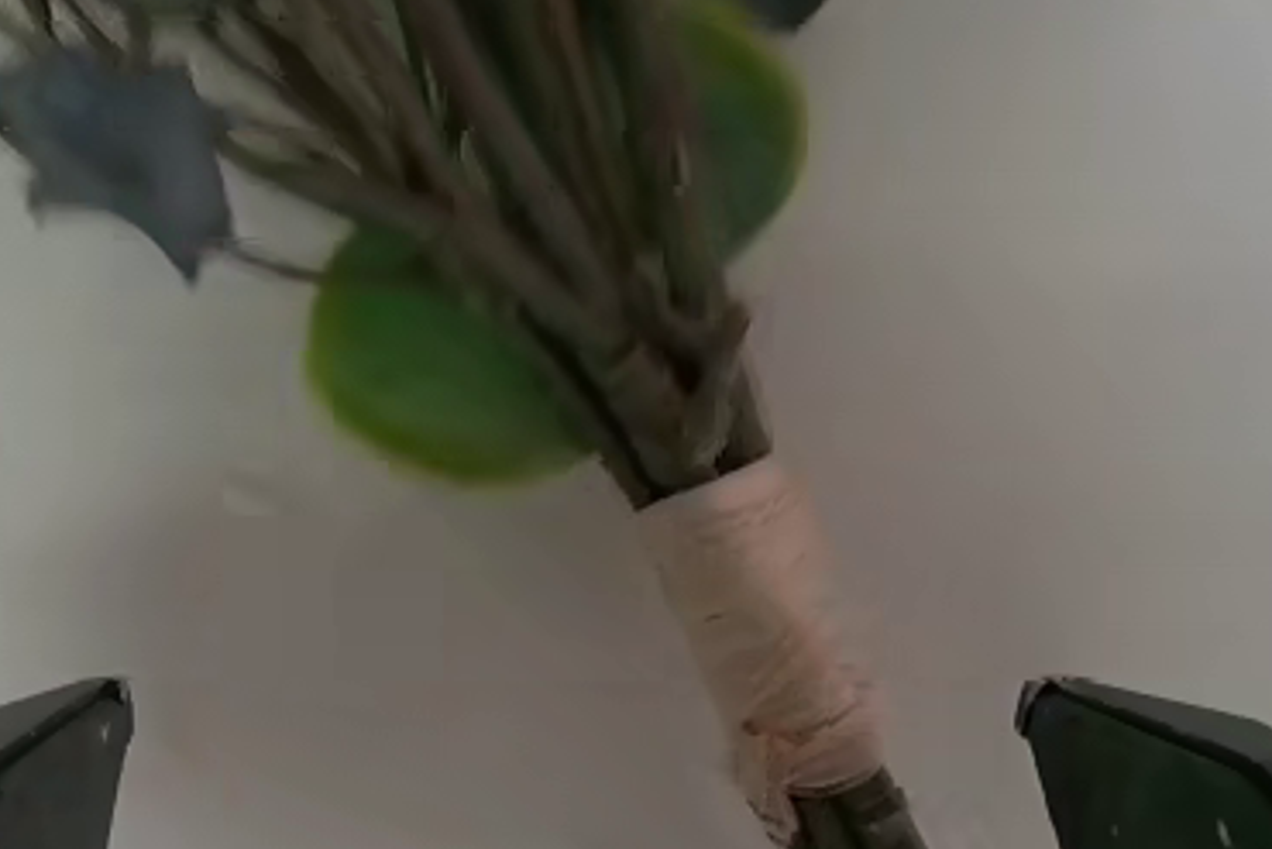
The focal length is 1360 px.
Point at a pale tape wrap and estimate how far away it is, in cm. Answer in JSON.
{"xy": [737, 548], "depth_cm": 11.2}
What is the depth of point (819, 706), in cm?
11.3
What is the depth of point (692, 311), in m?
0.102
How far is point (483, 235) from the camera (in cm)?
10.2
